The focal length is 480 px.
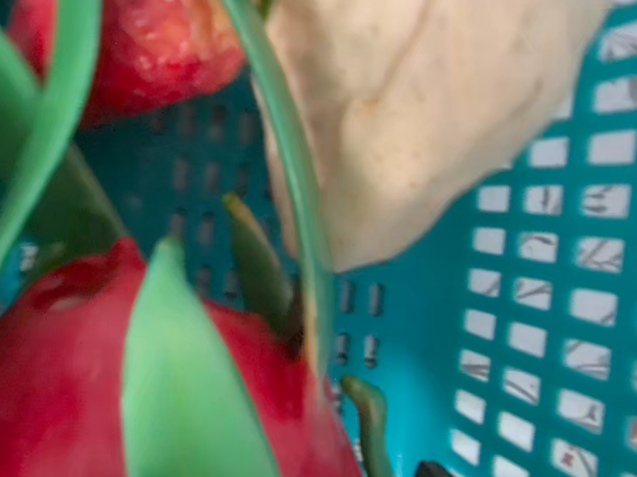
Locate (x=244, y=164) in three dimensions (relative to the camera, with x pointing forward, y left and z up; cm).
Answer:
(14.3, 2.3, 2.1)

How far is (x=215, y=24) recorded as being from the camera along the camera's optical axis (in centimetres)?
9.4

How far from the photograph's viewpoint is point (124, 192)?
0.131 metres

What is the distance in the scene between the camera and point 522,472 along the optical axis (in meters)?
0.135

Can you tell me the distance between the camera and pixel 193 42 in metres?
0.093

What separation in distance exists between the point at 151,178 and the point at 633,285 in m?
0.112

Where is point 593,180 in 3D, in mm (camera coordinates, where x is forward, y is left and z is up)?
(126, -56, 12)

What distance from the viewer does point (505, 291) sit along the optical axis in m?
0.142

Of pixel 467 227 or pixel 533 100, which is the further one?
pixel 467 227

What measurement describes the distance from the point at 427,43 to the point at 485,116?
1.7 centimetres

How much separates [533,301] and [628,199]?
1.15 inches

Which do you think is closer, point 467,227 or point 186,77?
point 186,77

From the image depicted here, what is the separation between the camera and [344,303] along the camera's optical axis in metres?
0.157

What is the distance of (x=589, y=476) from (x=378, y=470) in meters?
0.054

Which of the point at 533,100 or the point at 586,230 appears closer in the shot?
the point at 533,100

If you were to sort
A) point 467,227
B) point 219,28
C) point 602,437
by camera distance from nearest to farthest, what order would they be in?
point 219,28
point 602,437
point 467,227

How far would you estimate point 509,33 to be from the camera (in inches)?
3.80

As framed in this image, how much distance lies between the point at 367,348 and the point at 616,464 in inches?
2.35

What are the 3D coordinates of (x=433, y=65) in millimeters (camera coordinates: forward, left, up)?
(93, -19, 29)

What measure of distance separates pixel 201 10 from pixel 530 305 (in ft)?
0.334

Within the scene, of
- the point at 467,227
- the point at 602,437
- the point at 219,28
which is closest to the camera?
the point at 219,28

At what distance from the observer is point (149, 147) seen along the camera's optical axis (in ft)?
0.434

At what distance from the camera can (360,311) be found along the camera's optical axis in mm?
156
